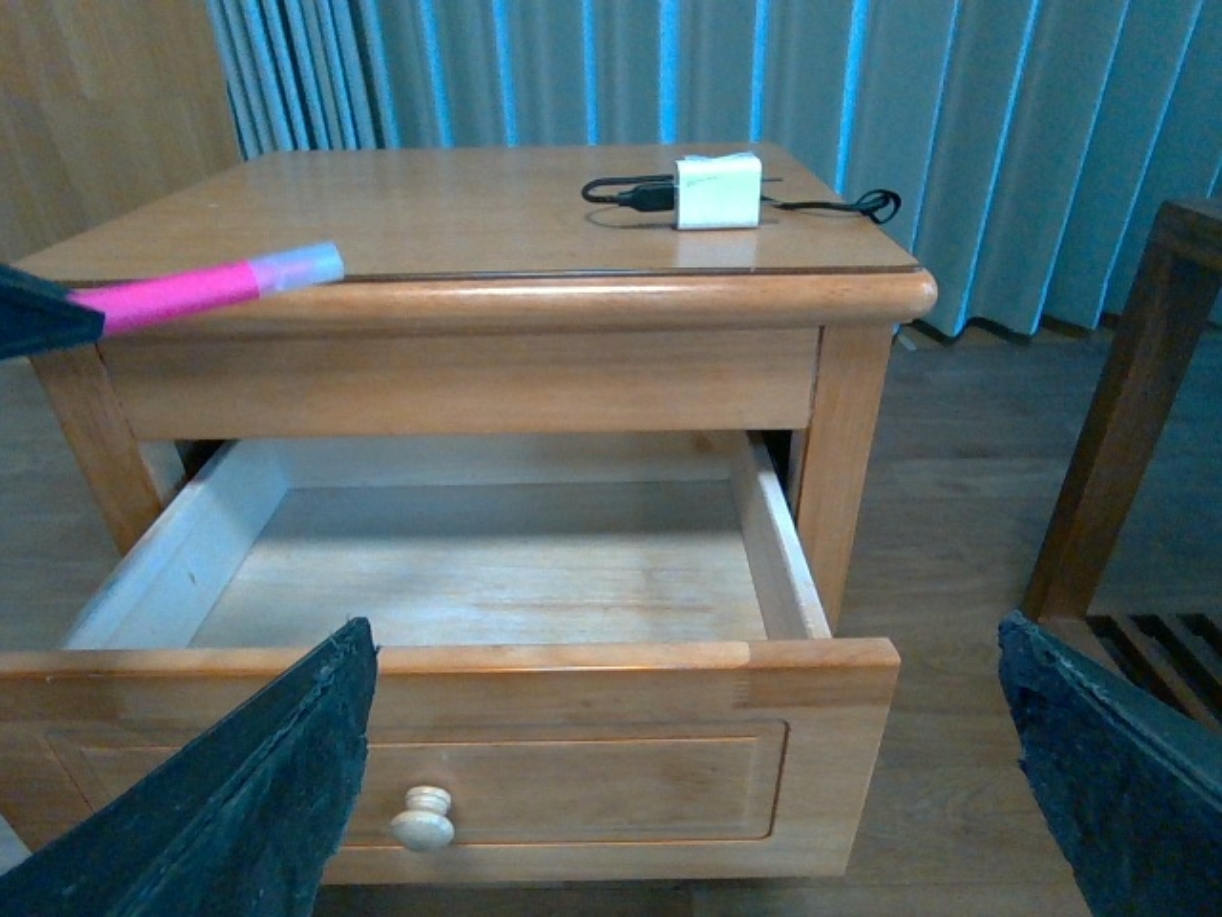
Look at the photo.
If the right half of the photo were blacked out, could you still see the round knob?
Answer:
Yes.
If the hand sits mid-frame, which side of it, right or left, has more room to spare because of the round knob?
Answer:
Right.
